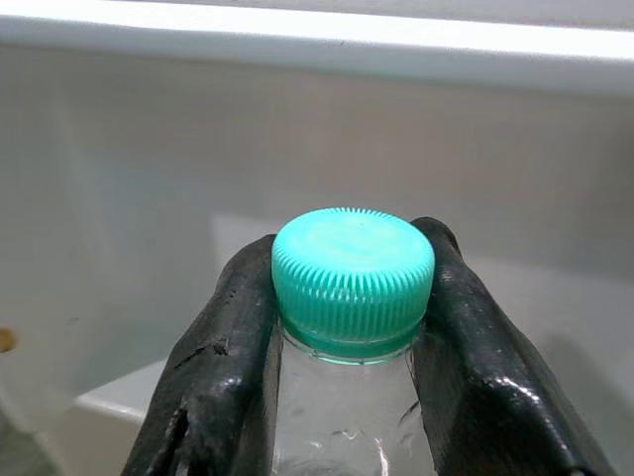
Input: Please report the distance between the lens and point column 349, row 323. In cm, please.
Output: Approximately 6.4 centimeters.
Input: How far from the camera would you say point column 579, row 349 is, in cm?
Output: Approximately 17.5 centimeters.
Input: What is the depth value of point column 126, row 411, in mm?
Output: Approximately 222 millimeters.
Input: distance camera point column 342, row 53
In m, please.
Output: Approximately 0.107 meters.
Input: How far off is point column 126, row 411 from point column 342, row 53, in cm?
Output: Approximately 22.2 centimeters.
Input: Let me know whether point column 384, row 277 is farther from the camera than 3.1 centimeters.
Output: Yes.
